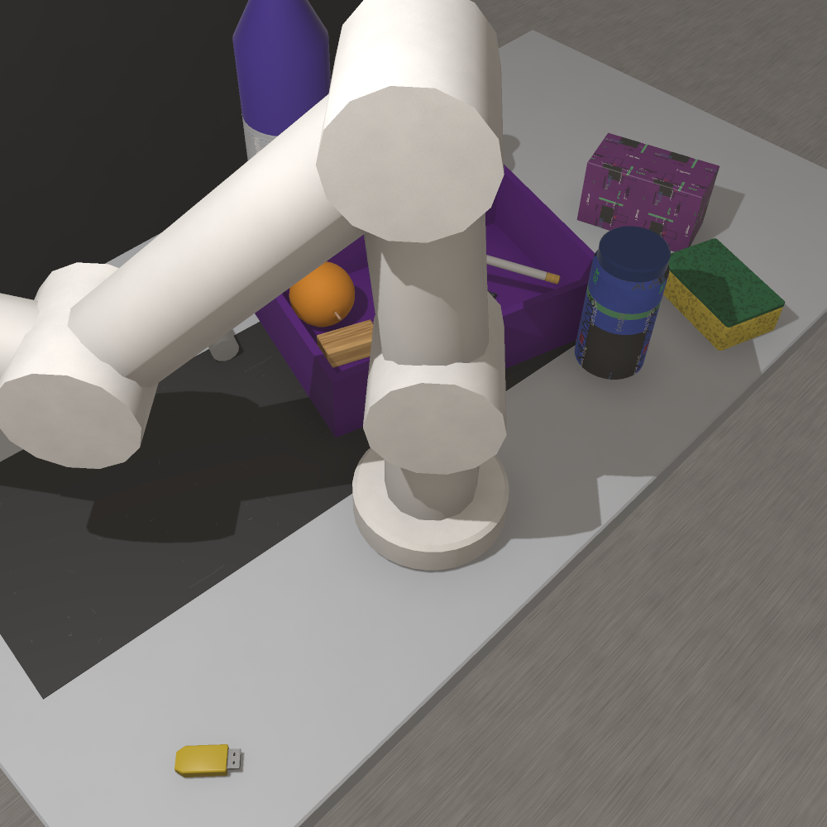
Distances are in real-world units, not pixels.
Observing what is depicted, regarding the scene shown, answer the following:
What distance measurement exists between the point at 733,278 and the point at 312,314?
42.4cm

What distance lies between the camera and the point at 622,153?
1071mm

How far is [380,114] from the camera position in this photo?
1.655ft

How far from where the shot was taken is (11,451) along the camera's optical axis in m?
0.887

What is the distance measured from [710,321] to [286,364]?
41.9 centimetres

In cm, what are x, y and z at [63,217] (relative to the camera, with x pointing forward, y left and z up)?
(122.9, 43.4, 24.3)

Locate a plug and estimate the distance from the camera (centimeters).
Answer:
(207, 760), 69.8 centimeters

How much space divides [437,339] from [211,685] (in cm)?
31.8

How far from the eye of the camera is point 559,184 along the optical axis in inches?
45.73

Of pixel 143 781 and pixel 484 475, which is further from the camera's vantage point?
pixel 484 475

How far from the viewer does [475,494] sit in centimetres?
82.2

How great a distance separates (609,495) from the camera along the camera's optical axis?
34.17 inches

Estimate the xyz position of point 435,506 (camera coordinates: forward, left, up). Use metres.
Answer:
(0.790, -0.017, -0.074)

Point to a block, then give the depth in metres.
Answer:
(346,343), 0.947 metres

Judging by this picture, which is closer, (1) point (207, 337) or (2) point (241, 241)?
(2) point (241, 241)

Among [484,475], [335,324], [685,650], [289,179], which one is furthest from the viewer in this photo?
[685,650]

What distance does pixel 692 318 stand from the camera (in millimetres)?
1005

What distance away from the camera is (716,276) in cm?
100.1

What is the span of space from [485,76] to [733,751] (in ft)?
3.605
